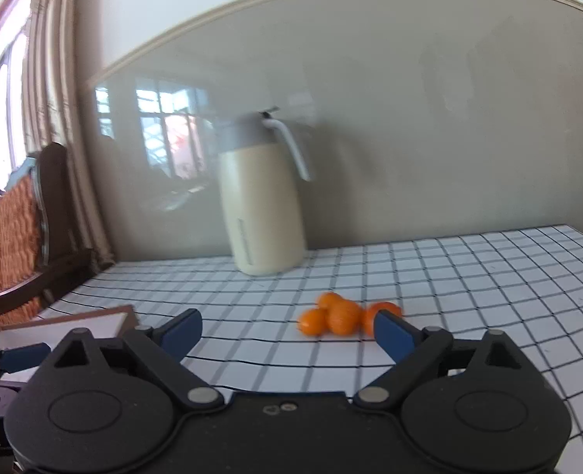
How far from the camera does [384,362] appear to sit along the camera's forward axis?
24.6 cm

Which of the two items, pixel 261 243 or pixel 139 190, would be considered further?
pixel 139 190

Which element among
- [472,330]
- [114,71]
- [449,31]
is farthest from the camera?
[114,71]

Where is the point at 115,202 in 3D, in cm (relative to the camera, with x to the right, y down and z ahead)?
(-49.8, -9.9, 71.2)

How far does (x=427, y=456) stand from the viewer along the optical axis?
0.036 metres

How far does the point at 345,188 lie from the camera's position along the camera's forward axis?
1.797ft

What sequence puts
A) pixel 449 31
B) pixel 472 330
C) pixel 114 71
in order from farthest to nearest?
pixel 114 71
pixel 449 31
pixel 472 330

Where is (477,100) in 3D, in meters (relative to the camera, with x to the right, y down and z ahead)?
(0.355, -0.262, 0.425)

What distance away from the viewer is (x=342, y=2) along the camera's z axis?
43.0 centimetres

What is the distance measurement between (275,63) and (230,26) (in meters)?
0.150

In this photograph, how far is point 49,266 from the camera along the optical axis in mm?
554

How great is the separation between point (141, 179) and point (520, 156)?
0.874 metres

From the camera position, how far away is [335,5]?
0.436 m

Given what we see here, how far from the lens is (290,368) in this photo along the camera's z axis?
265mm

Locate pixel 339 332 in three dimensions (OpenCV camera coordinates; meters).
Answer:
(0.050, 0.100, 0.289)

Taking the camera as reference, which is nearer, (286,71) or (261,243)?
(261,243)

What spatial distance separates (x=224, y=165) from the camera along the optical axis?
1.512 feet

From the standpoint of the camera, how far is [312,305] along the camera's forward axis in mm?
374

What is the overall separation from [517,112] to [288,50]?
47.9cm

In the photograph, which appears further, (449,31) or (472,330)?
(449,31)

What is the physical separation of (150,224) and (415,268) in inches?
24.94

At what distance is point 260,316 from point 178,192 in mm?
414

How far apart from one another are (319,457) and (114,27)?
996mm
